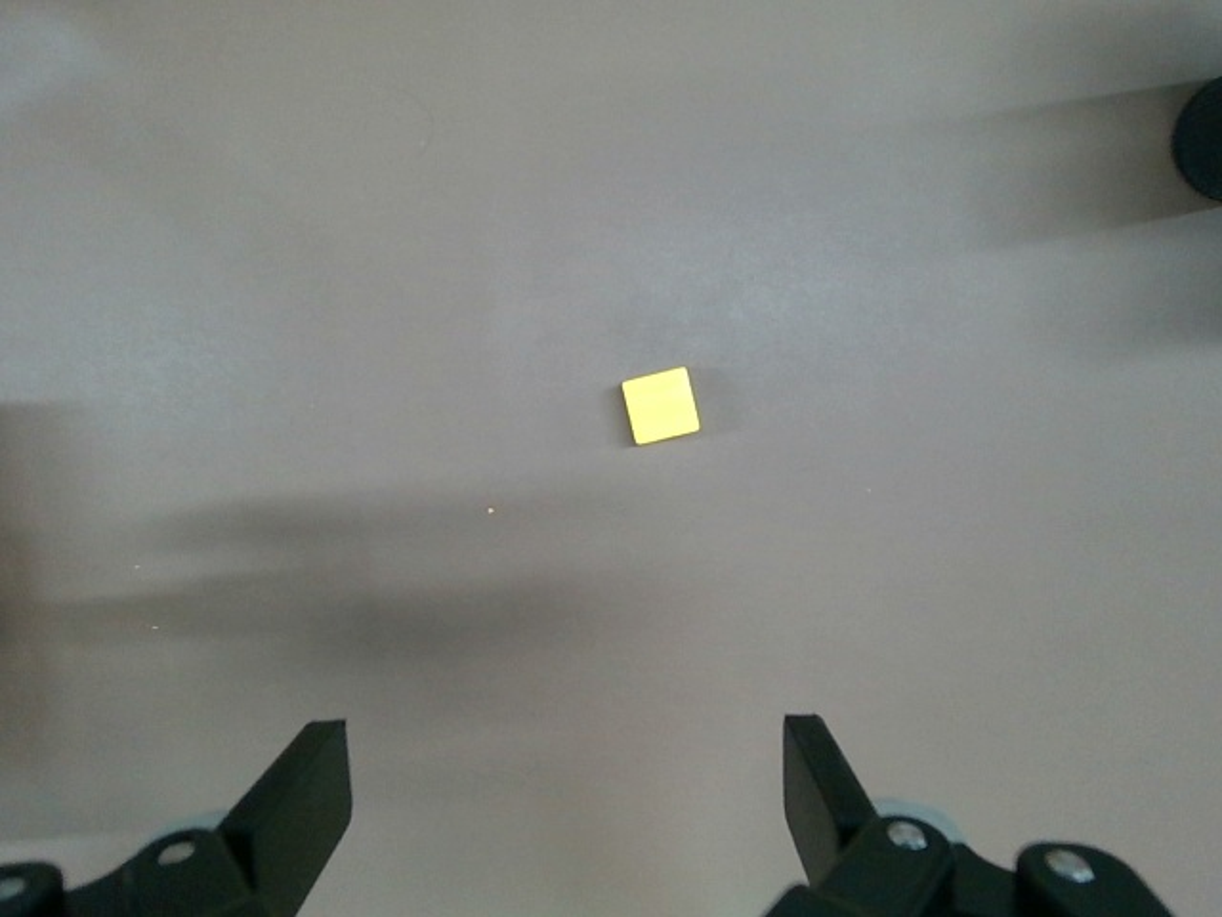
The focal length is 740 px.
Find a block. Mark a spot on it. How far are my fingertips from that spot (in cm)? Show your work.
Where the fingertips would meet: pixel (567, 730), depth ≈ 16.4 cm
Block: pixel (659, 407), depth ≈ 56.5 cm
Forward = object depth − fingertip depth = 56.5 − 16.4 = 40.1 cm
Right of the fingertips ≈ 4.4 cm
Down from the fingertips ≈ -10.1 cm
Distance = √(forward² + right² + down²) = √(40.1² + 4.4² + (-10.1)²) = 41.6 cm
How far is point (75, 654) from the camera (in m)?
0.640
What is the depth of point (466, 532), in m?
0.616
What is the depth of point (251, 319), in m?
0.602
